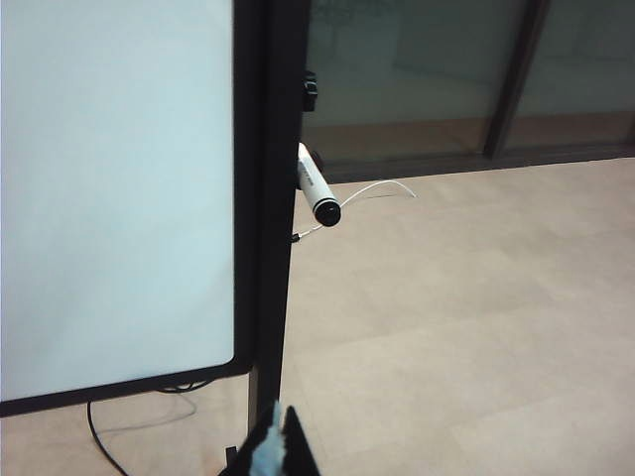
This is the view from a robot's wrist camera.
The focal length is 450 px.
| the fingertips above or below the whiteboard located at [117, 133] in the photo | below |
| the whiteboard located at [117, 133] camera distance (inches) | 9 |
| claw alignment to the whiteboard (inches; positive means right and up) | (-4, +0) |
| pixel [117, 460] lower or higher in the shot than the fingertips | lower |
